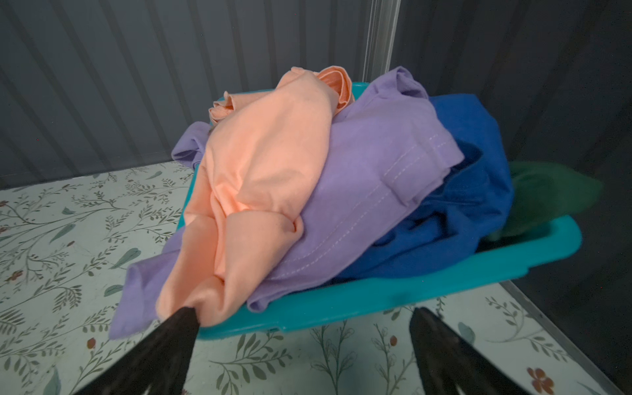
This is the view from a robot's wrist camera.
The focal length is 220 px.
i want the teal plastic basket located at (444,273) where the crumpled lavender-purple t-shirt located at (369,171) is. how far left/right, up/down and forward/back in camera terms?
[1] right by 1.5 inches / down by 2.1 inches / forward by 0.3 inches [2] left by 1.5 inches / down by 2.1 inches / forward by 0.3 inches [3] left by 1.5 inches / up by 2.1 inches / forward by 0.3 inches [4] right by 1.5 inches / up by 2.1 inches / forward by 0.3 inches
3
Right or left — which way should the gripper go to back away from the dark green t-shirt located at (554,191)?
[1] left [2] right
1
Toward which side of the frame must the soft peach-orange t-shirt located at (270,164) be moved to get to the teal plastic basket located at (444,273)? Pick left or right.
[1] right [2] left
1
